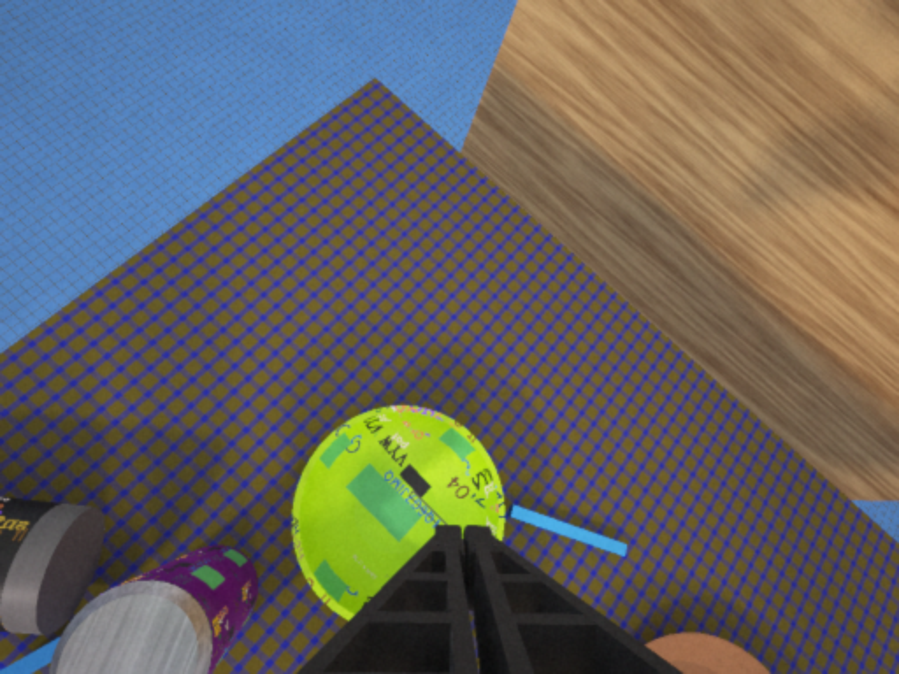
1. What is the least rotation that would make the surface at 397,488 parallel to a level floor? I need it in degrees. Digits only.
0
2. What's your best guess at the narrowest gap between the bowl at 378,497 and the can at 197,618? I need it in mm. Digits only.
28
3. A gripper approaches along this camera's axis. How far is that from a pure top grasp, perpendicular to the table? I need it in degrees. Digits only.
21
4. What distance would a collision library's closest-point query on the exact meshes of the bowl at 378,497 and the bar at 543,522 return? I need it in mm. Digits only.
25
